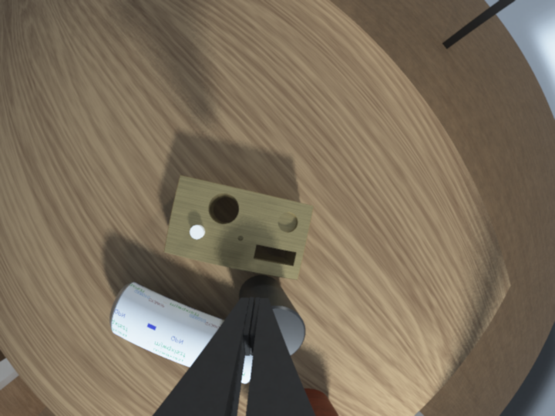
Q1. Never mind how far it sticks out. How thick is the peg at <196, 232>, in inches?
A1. about 0.4 inches

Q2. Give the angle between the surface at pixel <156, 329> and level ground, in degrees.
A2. about 21 deg

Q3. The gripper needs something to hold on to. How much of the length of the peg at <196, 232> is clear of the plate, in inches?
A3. about 0.3 inches

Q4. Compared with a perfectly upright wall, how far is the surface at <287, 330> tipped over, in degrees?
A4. about 90 deg

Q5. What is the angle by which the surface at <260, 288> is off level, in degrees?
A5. about 90 deg

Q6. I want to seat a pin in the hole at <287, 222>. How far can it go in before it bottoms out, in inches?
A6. about 0.2 inches

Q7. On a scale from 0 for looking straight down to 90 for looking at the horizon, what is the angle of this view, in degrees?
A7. about 10 deg

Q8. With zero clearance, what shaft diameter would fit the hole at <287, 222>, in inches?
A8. about 0.6 inches

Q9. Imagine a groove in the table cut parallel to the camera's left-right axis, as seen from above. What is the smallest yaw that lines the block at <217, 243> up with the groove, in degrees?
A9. about 12 deg

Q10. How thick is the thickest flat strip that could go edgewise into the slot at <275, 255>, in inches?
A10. about 0.5 inches

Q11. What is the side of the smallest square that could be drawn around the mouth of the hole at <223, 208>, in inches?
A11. about 0.9 inches

